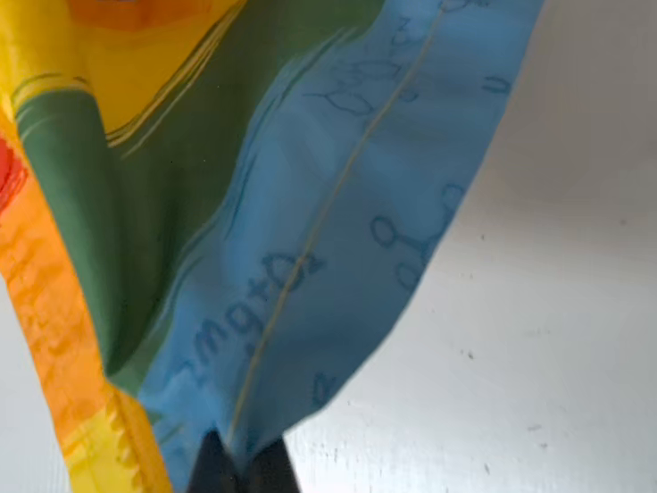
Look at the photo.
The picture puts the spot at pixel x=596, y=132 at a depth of 8.2 inches.
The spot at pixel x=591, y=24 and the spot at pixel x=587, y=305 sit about 3.4 inches from each other.
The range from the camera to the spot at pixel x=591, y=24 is 8.1 inches.
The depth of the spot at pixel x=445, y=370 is 9.0 inches.
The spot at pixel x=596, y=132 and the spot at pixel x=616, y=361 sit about 2.6 inches from each other.
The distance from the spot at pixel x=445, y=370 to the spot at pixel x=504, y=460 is 1.2 inches.
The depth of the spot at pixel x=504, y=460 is 8.8 inches.
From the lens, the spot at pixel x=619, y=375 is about 8.3 inches away.
